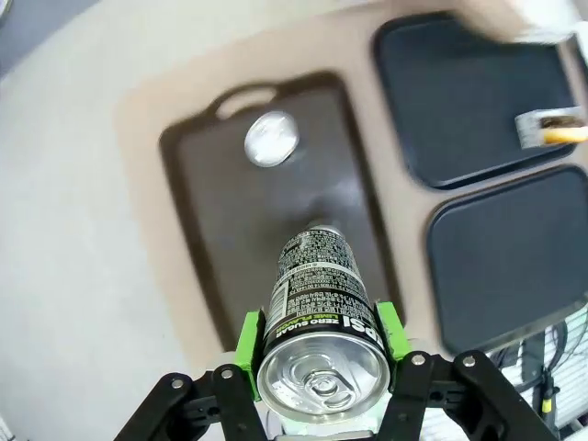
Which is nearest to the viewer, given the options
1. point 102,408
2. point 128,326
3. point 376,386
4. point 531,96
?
point 376,386

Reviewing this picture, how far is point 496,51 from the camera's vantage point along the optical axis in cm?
40.2

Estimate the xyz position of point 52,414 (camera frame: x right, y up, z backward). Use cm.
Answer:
(-71.9, -56.6, -68.3)

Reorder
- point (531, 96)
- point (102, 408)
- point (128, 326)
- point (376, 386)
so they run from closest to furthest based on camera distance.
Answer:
point (376, 386)
point (531, 96)
point (128, 326)
point (102, 408)

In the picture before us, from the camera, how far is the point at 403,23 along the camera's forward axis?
1.353 feet

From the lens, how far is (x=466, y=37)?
0.405 metres

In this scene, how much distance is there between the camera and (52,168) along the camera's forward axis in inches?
20.49

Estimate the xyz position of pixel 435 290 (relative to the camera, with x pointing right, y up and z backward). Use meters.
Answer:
(0.213, -0.100, -0.467)

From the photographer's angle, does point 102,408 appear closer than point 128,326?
No

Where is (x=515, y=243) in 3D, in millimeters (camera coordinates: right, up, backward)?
(348, -30, -443)

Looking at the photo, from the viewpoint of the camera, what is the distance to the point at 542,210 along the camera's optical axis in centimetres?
43.0

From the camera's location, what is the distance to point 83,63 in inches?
18.98

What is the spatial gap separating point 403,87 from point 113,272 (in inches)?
22.23

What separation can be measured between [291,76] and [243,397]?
1.459 ft

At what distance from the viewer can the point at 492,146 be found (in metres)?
0.427

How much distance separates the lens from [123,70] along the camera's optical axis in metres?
0.476

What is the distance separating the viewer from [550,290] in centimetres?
44.5

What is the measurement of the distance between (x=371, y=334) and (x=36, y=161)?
27.88 inches

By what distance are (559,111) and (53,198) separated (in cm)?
89.0

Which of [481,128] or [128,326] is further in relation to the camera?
[128,326]

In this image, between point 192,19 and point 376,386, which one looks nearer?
point 376,386

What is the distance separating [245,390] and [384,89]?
0.442m

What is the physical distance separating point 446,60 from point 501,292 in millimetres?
370
